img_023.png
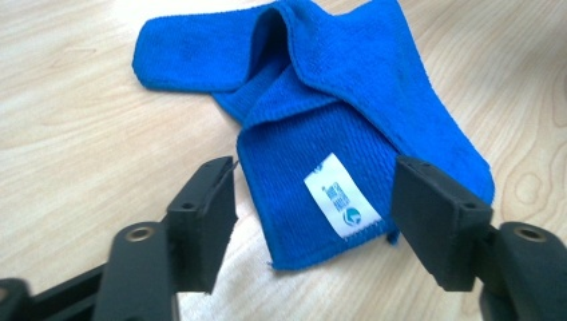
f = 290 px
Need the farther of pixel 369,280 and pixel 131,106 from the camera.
pixel 131,106
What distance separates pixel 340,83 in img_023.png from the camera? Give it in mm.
136
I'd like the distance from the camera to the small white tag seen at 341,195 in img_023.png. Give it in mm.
131
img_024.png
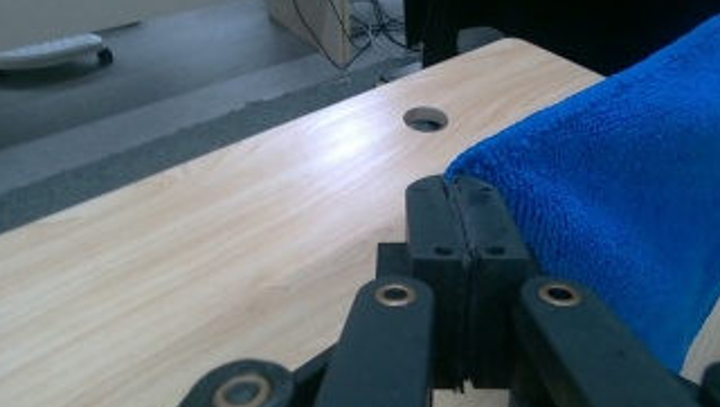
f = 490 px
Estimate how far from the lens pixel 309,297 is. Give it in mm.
362
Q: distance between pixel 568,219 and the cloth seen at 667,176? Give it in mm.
40
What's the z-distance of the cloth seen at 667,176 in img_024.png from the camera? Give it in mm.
134
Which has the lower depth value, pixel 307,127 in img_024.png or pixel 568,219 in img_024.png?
pixel 568,219 in img_024.png
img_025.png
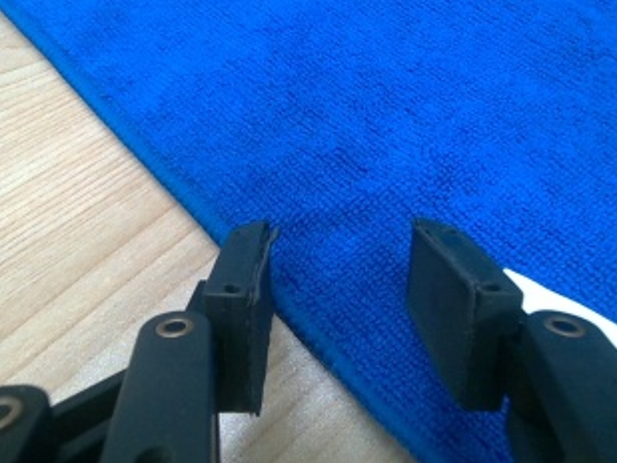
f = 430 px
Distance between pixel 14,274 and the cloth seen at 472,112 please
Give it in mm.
142
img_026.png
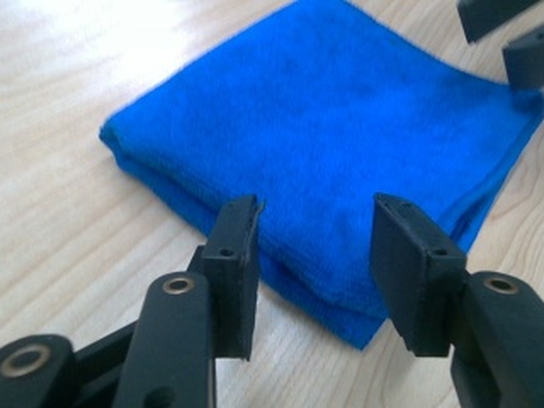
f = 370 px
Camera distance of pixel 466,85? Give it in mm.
194
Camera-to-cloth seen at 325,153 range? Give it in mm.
157
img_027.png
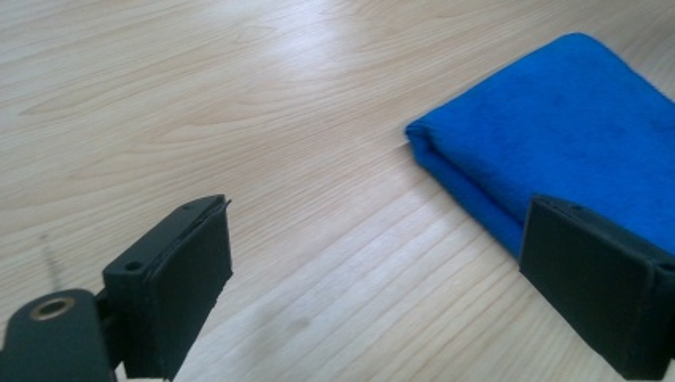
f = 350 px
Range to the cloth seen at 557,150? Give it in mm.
174
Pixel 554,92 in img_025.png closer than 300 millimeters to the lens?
Yes.
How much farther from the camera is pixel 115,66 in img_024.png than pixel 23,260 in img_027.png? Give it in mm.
1647
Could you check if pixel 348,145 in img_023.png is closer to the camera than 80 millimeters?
No.
